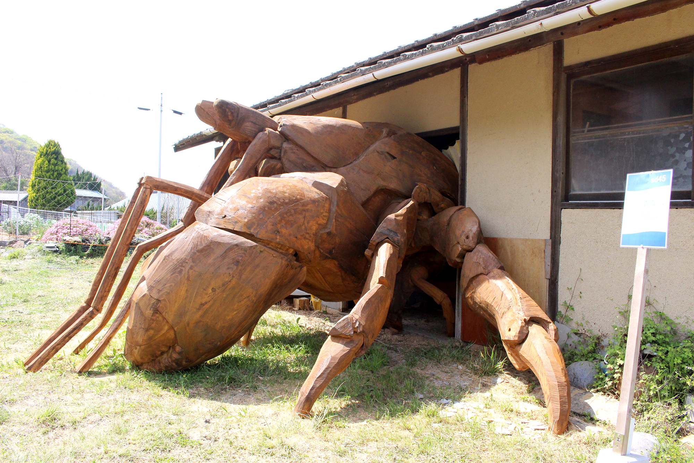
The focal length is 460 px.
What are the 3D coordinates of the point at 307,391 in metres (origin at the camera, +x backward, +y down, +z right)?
(-2.82, 0.98, -0.24)

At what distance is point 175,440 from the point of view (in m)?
2.50

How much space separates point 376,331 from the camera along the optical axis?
122 inches

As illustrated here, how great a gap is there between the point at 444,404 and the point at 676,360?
1.50 m

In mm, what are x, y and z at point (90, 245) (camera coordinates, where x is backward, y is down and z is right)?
(-12930, 389, -7178)

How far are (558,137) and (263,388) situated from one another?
10.1 feet

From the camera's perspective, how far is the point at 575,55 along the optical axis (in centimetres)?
377

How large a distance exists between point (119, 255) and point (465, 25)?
137 inches

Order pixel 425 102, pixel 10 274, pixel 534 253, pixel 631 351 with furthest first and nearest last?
1. pixel 10 274
2. pixel 425 102
3. pixel 534 253
4. pixel 631 351

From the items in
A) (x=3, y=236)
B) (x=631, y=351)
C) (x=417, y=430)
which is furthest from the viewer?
(x=3, y=236)

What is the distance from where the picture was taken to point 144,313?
10.7 ft

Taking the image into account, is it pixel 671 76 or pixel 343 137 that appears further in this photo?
pixel 343 137

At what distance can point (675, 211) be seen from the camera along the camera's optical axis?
3.19 meters

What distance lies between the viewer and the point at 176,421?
2.72 m

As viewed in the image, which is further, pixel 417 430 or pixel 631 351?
pixel 417 430

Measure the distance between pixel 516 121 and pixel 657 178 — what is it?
6.60ft

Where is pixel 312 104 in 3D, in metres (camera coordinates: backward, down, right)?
(-6.36, -1.75, -0.48)

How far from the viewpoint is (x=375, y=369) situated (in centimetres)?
386

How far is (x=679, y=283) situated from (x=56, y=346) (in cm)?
458

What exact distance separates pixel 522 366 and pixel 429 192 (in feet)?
5.85

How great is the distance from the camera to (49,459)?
7.39ft

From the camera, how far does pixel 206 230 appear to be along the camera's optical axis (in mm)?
3229
